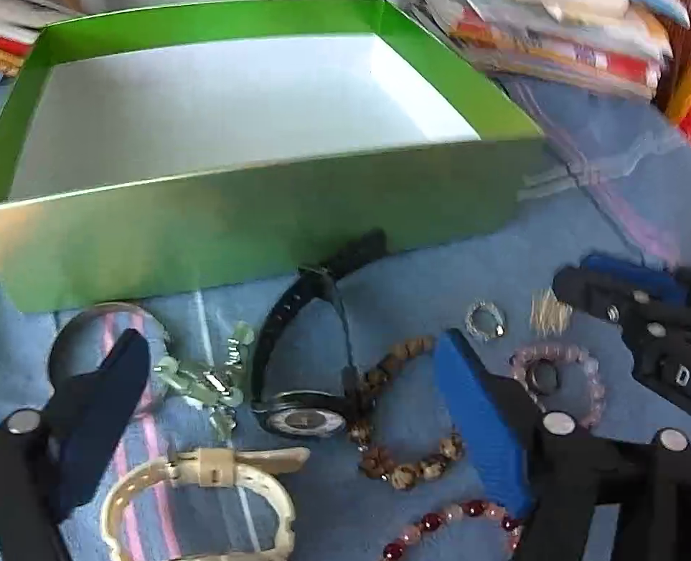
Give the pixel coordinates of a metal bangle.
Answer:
(104, 328)

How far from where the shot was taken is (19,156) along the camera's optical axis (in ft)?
0.596

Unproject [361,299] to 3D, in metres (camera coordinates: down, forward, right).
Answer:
(0.009, 0.217, 0.008)

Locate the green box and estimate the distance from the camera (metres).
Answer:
(262, 221), 0.179 metres

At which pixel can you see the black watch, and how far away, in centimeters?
(301, 357), 19.4 centimeters

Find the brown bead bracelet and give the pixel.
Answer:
(405, 422)

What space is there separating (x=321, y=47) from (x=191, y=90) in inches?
4.42

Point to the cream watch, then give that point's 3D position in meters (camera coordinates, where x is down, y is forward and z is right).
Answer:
(197, 529), at (0.096, 0.141, -0.051)

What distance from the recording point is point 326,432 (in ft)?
0.549

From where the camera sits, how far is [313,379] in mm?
188

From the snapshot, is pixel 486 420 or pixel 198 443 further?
pixel 198 443

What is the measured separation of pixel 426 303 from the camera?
0.728ft

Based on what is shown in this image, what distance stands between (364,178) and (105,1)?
1.292 feet

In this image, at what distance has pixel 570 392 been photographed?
7.90 inches

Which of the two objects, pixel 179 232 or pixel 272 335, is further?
pixel 272 335

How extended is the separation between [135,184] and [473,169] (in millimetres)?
151

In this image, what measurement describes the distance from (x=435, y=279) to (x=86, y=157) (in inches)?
8.79

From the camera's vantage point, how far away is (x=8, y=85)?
277 millimetres

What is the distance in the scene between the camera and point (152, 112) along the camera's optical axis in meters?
0.271

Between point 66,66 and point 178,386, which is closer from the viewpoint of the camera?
point 178,386

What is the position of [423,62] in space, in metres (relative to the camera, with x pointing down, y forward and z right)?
(-0.154, 0.288, 0.060)

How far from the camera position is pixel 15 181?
0.574ft
